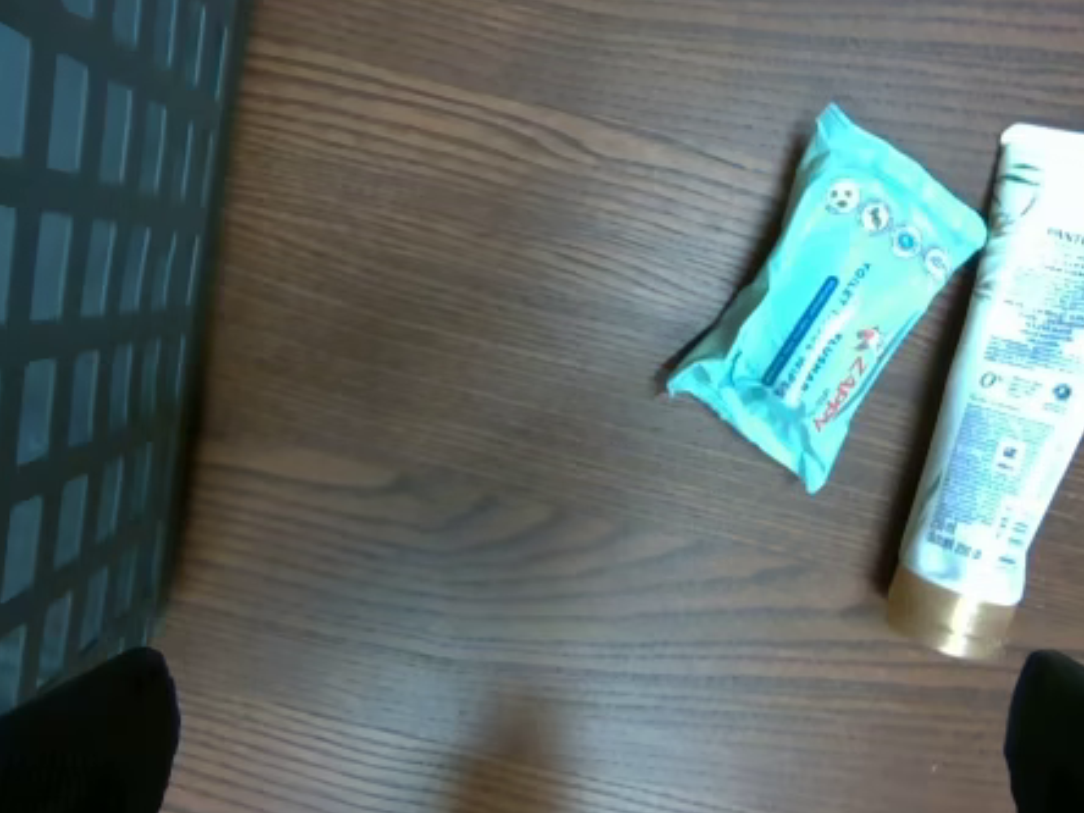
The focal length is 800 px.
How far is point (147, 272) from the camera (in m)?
0.251
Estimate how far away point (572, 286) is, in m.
0.336
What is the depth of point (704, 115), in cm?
32.5
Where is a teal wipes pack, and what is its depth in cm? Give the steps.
Location: (882, 233)
Opposite edges: (737, 427), (914, 161)
Apparent size = sqrt((914 - 737)^2 + (427 - 161)^2) = 320 px
Actual size ≈ 12.4 cm
Distance from the camera = focal length * actual size / apparent size = 800 * 12.4 / 320 = 31.0 cm
